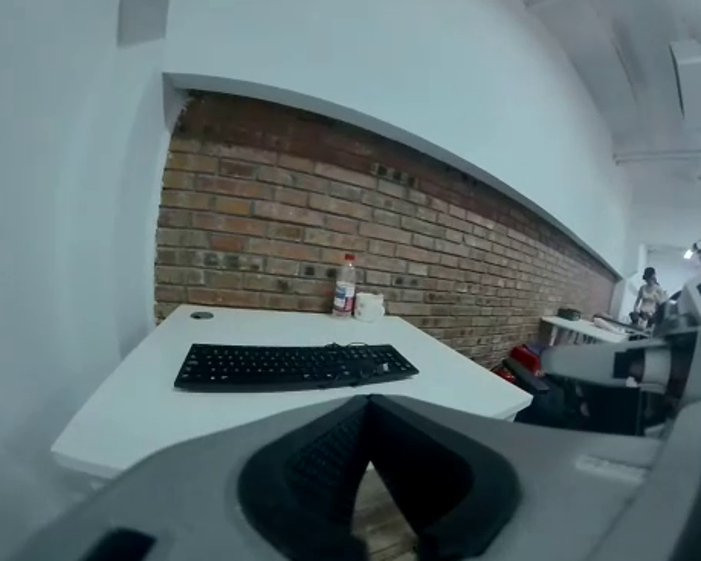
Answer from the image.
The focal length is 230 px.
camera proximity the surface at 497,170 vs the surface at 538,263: The surface at 497,170.
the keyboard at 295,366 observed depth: 398 millimetres.
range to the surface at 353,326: 736 millimetres.
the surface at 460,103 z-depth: 722 millimetres.
